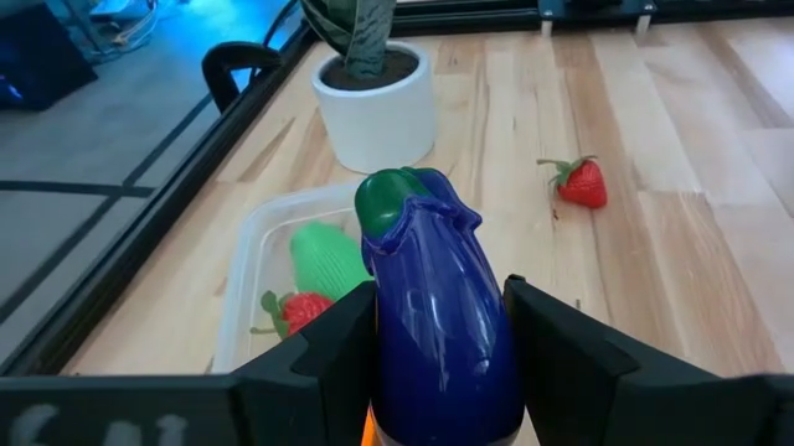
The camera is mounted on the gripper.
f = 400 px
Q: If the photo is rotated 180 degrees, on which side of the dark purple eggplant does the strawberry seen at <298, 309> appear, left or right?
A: Right.
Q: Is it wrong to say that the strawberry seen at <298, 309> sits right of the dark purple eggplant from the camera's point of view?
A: Yes.
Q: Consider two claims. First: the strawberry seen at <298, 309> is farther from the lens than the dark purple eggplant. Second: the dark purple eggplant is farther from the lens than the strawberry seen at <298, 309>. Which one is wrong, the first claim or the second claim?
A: The second claim.
